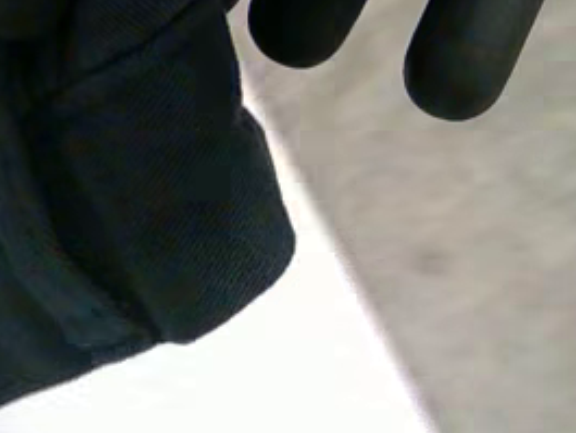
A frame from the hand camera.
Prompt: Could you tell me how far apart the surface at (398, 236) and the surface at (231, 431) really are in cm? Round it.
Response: 27

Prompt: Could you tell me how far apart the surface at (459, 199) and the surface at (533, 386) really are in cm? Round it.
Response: 15

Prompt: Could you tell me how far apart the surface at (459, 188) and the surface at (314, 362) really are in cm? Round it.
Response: 19

